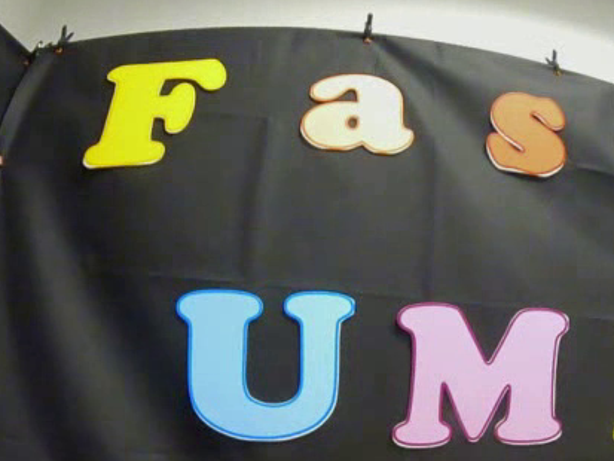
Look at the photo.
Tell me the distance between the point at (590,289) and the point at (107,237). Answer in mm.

1018 mm

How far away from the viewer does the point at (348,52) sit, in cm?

111.7 cm

